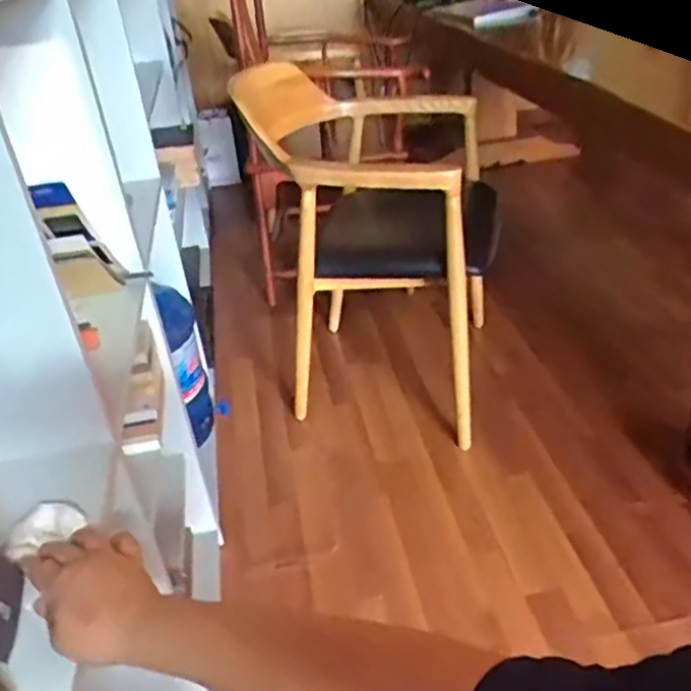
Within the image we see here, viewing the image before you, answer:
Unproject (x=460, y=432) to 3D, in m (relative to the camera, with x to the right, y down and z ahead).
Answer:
(0.275, 0.207, 1.619)

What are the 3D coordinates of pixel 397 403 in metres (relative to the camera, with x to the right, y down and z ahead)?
(0.130, 0.145, 1.682)

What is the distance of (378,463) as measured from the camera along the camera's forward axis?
1.62 meters

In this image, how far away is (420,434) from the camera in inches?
64.53

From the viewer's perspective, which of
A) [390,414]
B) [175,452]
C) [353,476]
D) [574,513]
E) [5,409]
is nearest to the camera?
[5,409]

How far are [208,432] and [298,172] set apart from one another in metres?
0.63

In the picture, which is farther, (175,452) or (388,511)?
(388,511)

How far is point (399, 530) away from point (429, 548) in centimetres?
6.6

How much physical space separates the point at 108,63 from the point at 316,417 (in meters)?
0.93

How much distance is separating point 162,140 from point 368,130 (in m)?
0.67

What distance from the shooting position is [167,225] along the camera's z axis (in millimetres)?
1475

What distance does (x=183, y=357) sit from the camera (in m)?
1.47

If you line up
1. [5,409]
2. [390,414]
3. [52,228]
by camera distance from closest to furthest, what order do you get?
[5,409] < [52,228] < [390,414]

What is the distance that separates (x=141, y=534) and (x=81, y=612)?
0.33m

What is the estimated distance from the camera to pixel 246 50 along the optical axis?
190.2cm

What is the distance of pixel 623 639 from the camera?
46.05 inches

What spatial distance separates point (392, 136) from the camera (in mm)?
1983

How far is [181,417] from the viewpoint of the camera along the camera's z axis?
46.93 inches

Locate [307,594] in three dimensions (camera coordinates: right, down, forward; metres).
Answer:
(-0.075, 0.488, 1.329)

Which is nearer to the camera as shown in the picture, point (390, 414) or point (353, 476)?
point (353, 476)

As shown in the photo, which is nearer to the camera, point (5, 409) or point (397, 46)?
point (5, 409)

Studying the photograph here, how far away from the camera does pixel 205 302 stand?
7.106 ft

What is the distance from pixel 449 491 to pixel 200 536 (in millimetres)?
556
